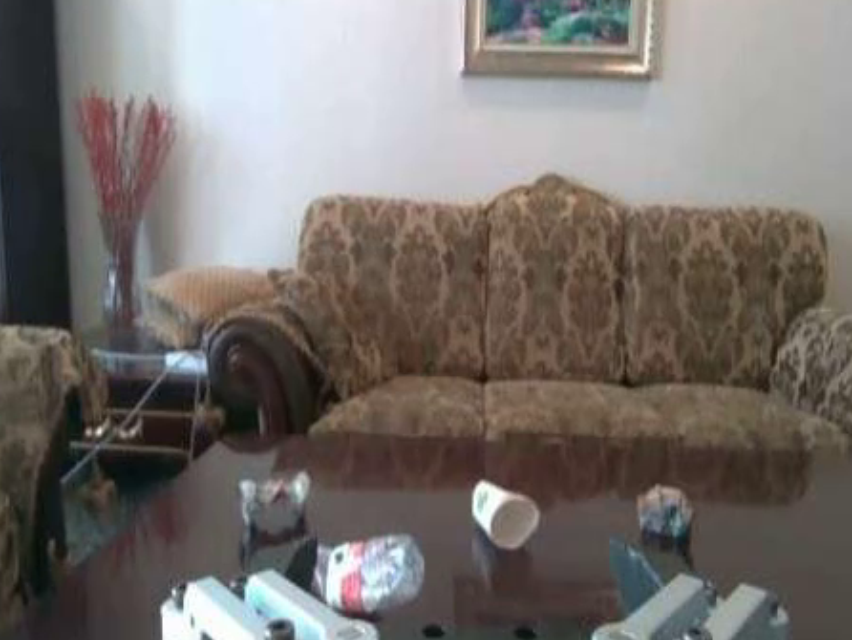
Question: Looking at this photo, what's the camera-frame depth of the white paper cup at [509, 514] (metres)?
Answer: 0.951 m

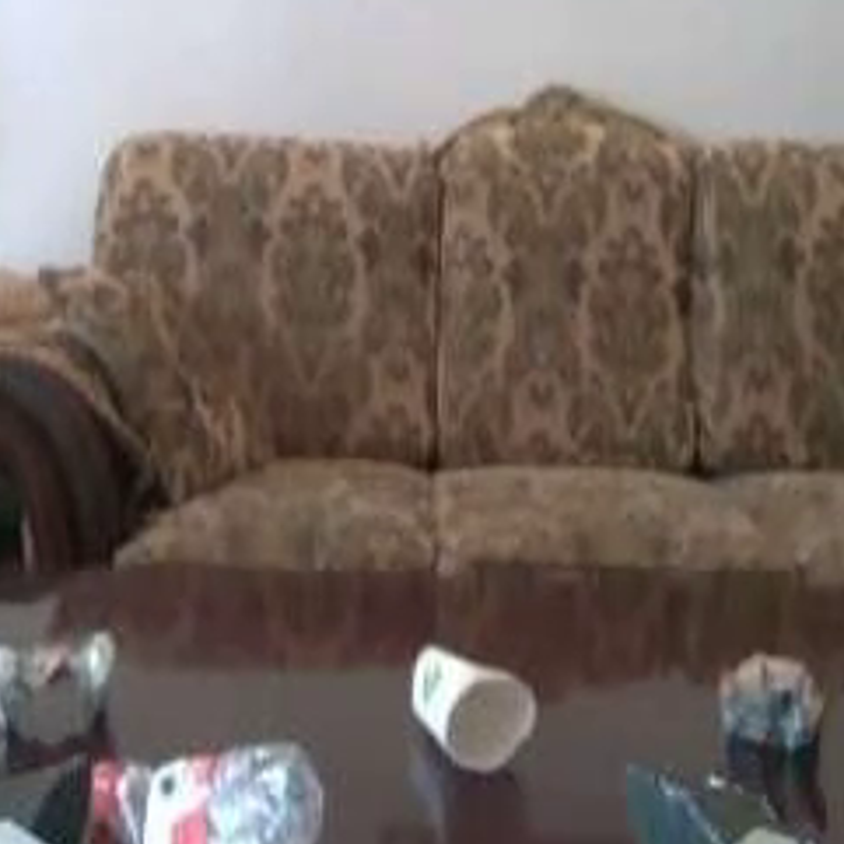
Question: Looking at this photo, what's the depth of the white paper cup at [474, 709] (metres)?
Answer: 0.943 m

